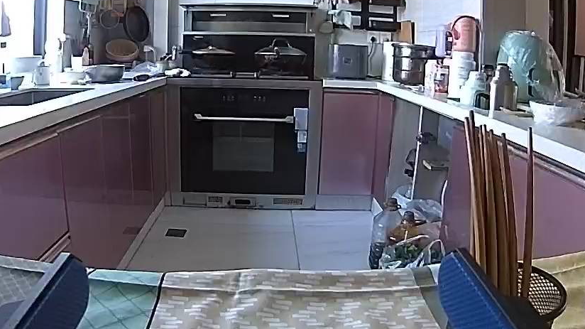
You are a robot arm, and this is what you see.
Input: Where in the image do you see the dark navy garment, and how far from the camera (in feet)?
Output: Not in frame
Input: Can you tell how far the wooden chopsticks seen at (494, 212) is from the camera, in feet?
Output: 1.0 feet
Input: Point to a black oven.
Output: (245, 141)
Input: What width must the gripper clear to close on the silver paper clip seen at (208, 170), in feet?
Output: No silver paper clip in view
